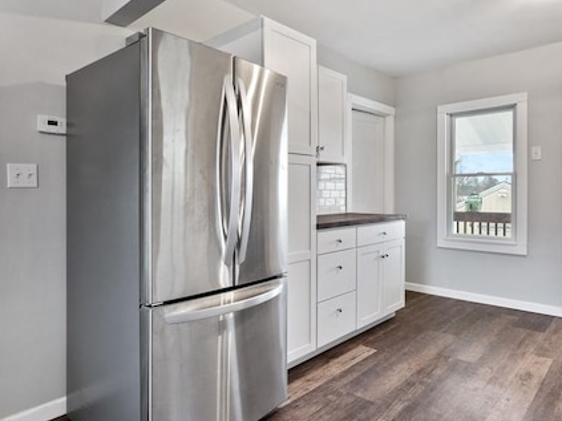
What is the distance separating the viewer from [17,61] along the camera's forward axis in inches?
77.7

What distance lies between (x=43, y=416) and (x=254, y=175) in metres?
1.63

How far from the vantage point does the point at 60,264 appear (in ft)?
6.94

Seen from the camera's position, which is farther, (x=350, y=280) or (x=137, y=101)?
(x=350, y=280)

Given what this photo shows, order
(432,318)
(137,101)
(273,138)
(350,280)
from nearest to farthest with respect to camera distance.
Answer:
(137,101)
(273,138)
(350,280)
(432,318)

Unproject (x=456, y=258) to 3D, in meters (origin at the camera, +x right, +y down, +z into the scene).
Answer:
(1.93, 0.52, 3.94)

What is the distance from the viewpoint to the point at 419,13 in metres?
2.81

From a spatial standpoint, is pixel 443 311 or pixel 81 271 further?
pixel 443 311

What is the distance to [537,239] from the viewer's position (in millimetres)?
3383

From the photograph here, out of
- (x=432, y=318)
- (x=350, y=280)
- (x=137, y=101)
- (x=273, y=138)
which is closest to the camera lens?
(x=137, y=101)

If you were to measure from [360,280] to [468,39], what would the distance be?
7.87 ft

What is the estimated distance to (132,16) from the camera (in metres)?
2.17

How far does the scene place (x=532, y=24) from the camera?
2883 millimetres

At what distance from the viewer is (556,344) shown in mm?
2698

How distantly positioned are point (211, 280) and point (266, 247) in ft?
1.13

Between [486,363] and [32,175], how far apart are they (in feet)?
9.67

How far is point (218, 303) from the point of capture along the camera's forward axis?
5.55ft

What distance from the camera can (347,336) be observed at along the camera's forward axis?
2.90 metres

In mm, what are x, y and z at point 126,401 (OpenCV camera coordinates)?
(-618, 780, 1634)

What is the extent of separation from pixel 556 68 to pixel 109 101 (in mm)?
3747

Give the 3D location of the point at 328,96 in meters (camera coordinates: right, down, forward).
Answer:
(0.42, -0.97, 3.15)

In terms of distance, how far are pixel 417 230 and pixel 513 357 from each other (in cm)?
192
